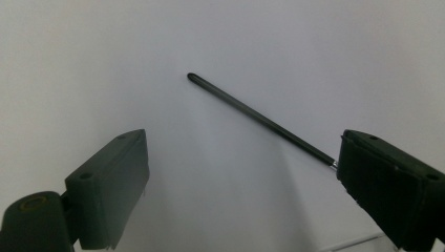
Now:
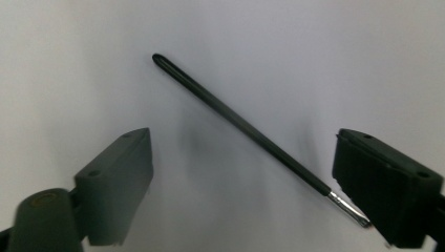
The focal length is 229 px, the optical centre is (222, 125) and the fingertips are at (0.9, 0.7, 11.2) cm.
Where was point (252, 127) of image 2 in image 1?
[269, 120]
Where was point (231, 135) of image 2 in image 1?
[250, 127]
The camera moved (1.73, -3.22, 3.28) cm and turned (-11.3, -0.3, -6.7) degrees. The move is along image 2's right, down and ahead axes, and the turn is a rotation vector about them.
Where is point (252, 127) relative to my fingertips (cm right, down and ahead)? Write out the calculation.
Match in image 1: (269, 120)
Lens distortion: small
With the camera's turn undone = (269, 120) rotated by (11.3, 0.3, 6.7) degrees = (274, 80)
Parallax in y = 80 - 127 = -47 px
Pixels from centre = 80 - 125 = -45 px
Depth = (focal length · move down - pixels from centre · move ahead) / parallax = (229 · (-3.22) - (-45) · 3.28) / (-47) = (-737.38 - (-147.6)) / (-47) = -589.78 / (-47) = 12.5 cm
Right of the camera = (x - centre x) · depth / focal length = (252 - 222) · 12.5 / 229 = 1.6 cm
Down from the camera = (y - centre y) · depth / focal length = (127 - 125) · 12.5 / 229 = 0.1 cm
Offset = (right, down, depth) - fingertips = (1.6, 0.1, 12.5) - (0.9, 0.7, 11.2) = (0.7, -0.6, 1.3) cm
Is that point where the fingertips would close? maybe
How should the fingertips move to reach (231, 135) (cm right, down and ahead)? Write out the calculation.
Match in image 1: (250, 127)
Lens distortion: small
With the camera's turn undone = (250, 127) rotated by (11.3, 0.3, 6.7) degrees = (254, 85)
Parallax in y = 85 - 135 = -50 px
Pixels from centre = 85 - 125 = -40 px
Depth = (focal length · move down - pixels from centre · move ahead) / parallax = (229 · (-3.22) - (-40) · 3.28) / (-50) = (-737.38 - (-131.2)) / (-50) = -606.18 / (-50) = 12.1 cm
Right of the camera = (x - centre x) · depth / focal length = (231 - 222) · 12.1 / 229 = 0.5 cm
Down from the camera = (y - centre y) · depth / focal length = (135 - 125) · 12.1 / 229 = 0.5 cm
Offset = (right, down, depth) - fingertips = (0.5, 0.5, 12.1) - (0.9, 0.7, 11.2) = (-0.4, -0.2, 0.9) cm
Is that point where the fingertips would close? maybe
